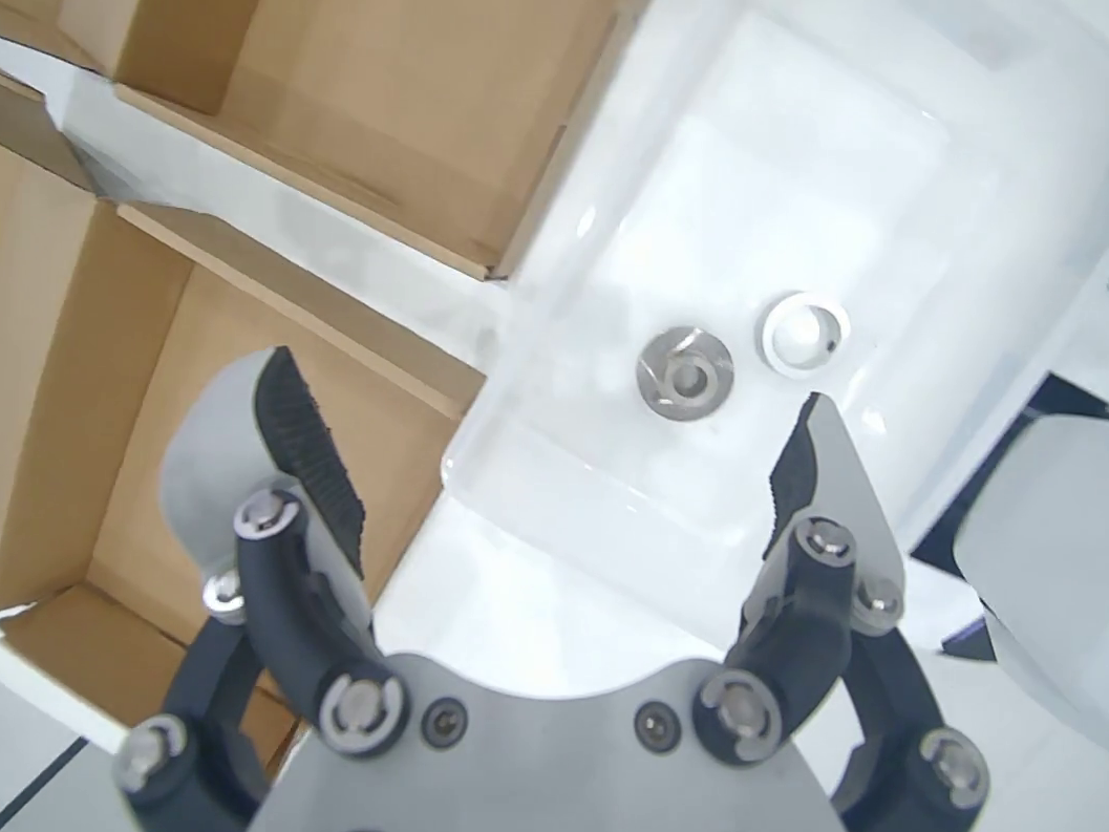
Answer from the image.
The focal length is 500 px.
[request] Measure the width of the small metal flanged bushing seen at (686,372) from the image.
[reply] My estimate is 5.5 centimeters.
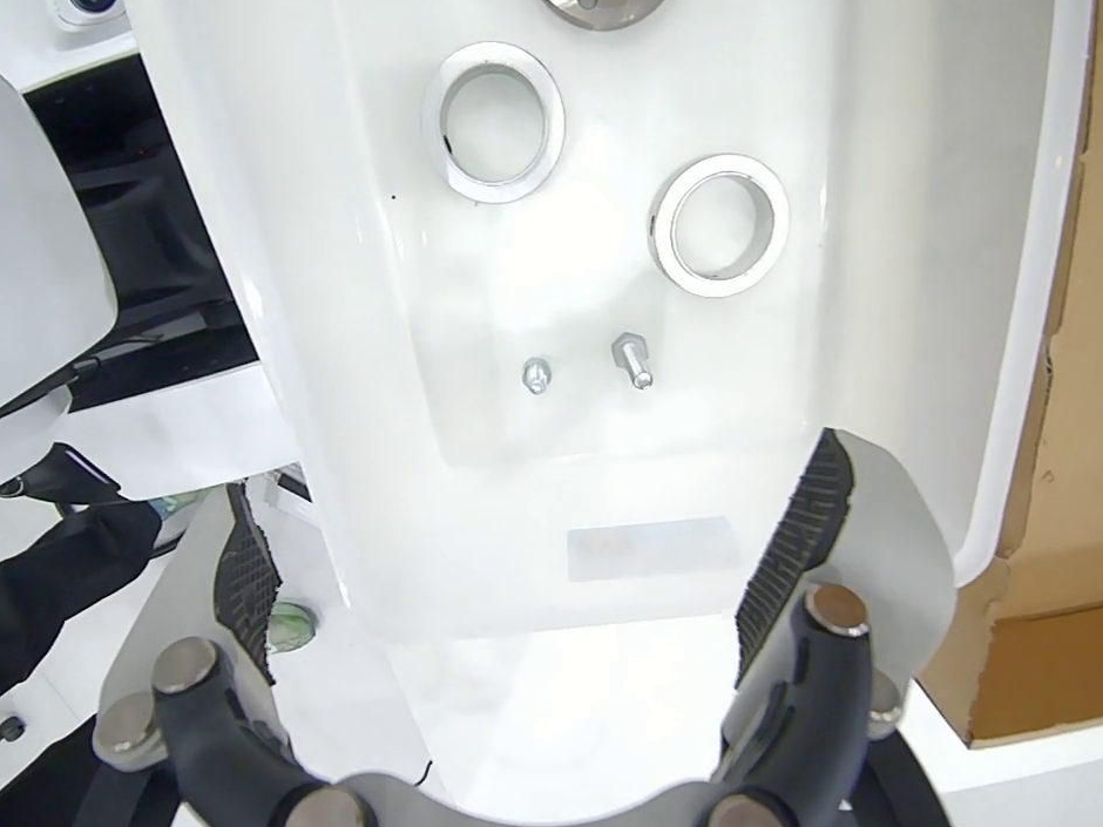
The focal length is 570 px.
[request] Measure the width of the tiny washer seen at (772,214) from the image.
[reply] My estimate is 5.1 centimeters.
